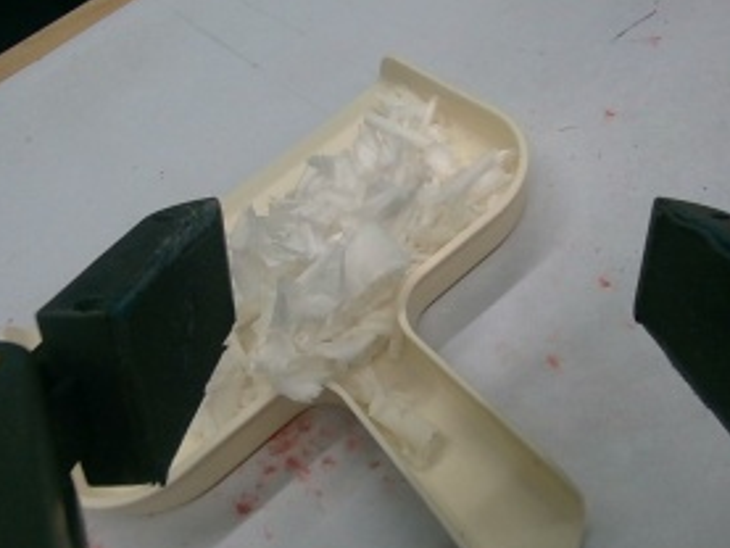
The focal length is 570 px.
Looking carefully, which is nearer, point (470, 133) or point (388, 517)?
point (388, 517)

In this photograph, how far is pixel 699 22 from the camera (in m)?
0.211

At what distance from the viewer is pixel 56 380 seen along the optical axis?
74 mm

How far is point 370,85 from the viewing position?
0.818 ft

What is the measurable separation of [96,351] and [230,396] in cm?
10.5

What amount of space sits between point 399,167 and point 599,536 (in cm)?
11.5

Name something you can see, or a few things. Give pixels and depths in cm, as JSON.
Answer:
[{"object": "cream dustpan", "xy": [478, 198], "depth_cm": 17.0}]

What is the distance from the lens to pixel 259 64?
0.946 ft

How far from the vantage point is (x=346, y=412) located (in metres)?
0.165

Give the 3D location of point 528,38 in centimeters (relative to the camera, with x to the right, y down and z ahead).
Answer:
(6.9, -10.0, 23.7)

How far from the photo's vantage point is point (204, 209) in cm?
10.3

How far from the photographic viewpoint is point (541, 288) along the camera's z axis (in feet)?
0.548

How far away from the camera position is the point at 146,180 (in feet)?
0.854

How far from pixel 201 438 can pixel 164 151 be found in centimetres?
15.0

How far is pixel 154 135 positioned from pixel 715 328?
260 millimetres

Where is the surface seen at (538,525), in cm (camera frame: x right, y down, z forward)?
(4.1, 5.9, 13.1)

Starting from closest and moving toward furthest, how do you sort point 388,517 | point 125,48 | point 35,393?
point 35,393 → point 388,517 → point 125,48

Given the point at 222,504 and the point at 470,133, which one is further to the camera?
the point at 470,133
